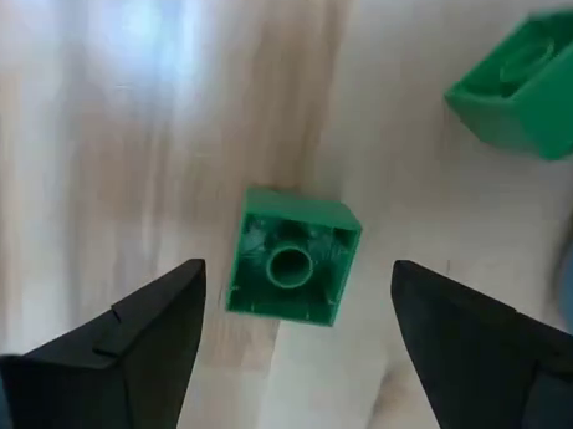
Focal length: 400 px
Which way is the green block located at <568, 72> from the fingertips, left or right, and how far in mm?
Right by 55 mm
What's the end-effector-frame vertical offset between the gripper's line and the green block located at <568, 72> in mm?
Up by 54 mm
